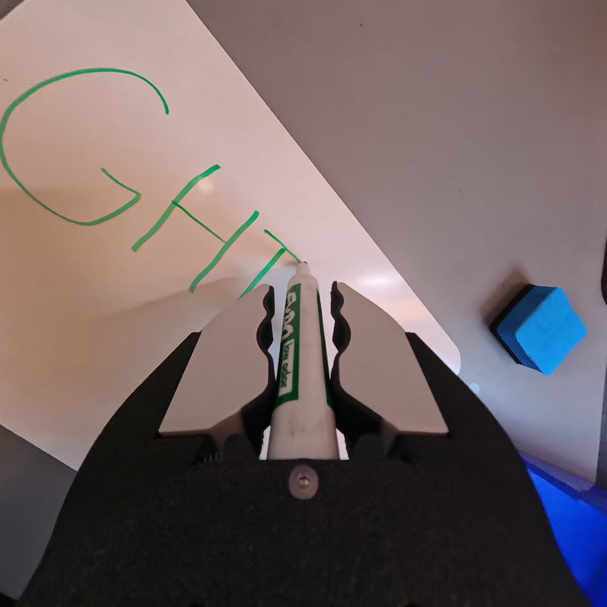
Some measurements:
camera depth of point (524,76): 17 cm
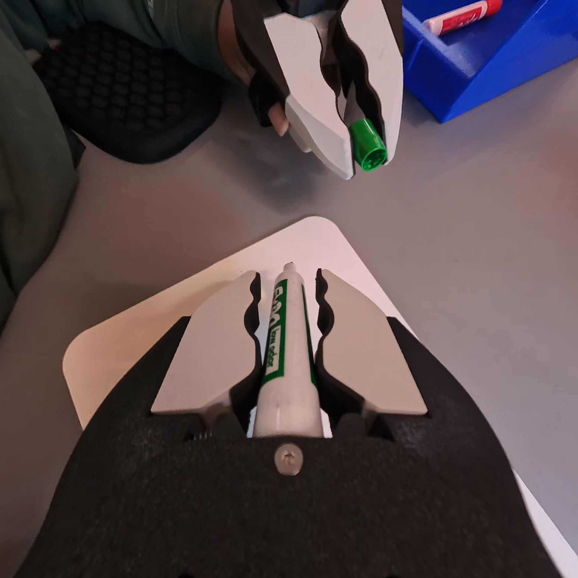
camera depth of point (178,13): 20 cm
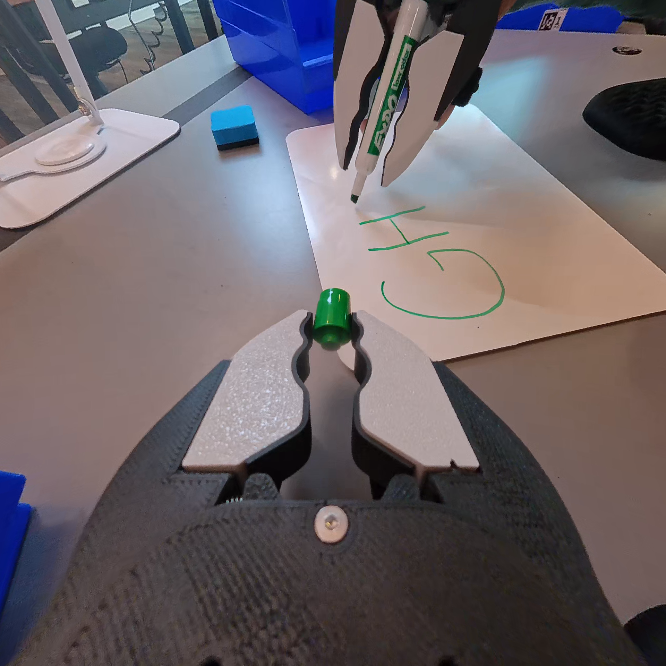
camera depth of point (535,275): 20 cm
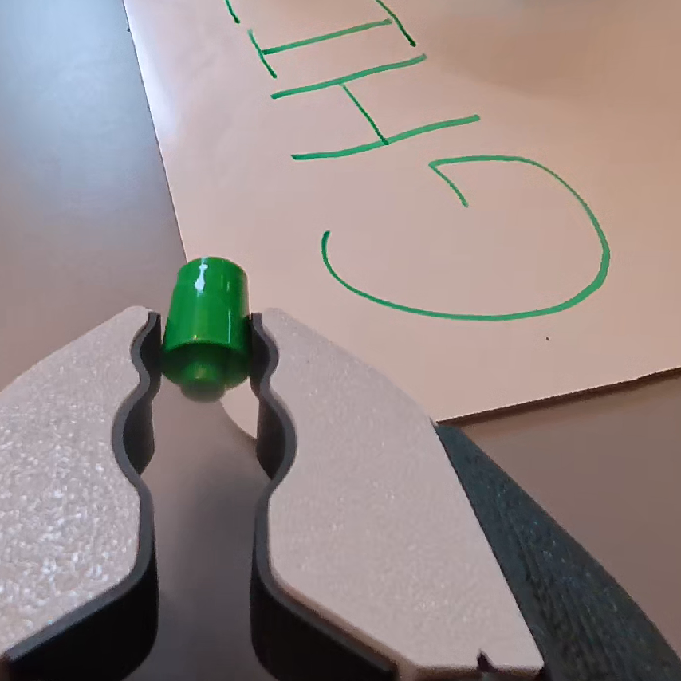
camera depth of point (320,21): 26 cm
